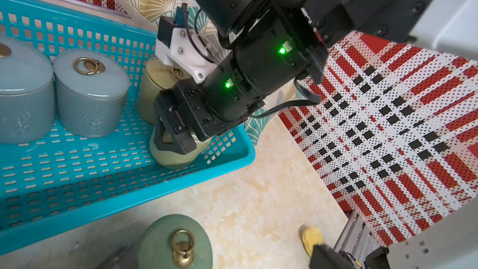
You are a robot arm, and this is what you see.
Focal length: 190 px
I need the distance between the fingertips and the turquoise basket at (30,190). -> 0.25 m.
